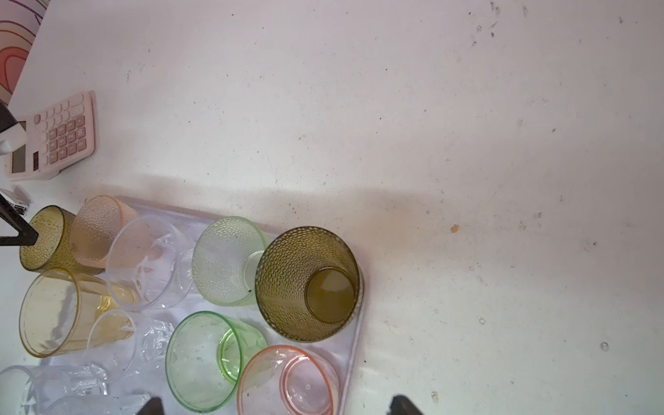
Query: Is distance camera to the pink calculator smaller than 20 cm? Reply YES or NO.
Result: NO
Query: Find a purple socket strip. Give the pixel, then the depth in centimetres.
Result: No purple socket strip in view, so I can't say.
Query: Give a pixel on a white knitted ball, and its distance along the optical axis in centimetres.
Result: I can't see the white knitted ball here.
